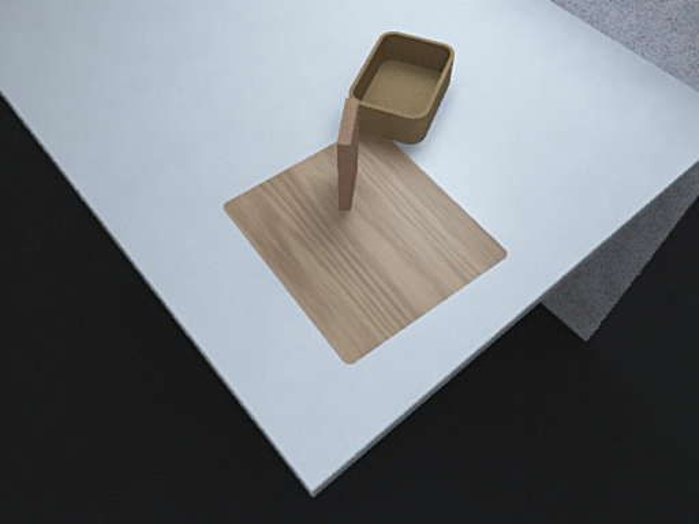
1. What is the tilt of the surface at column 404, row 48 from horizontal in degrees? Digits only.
90
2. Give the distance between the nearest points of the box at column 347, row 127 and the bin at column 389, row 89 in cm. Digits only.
7.5
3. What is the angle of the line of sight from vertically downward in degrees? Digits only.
32
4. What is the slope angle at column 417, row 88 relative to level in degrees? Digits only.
0
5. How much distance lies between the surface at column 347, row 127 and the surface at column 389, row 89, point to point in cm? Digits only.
27.9
